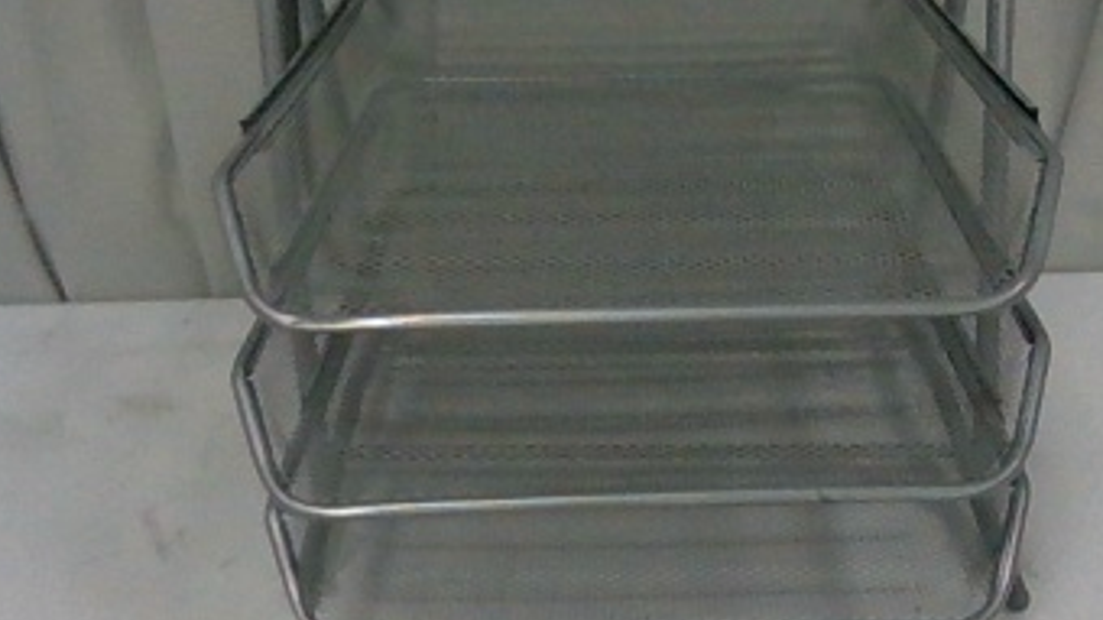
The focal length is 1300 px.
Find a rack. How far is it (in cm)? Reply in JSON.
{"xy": [741, 150], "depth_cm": 68.5}
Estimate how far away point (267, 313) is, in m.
0.38
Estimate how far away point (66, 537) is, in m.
0.55
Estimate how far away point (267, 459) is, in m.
0.41
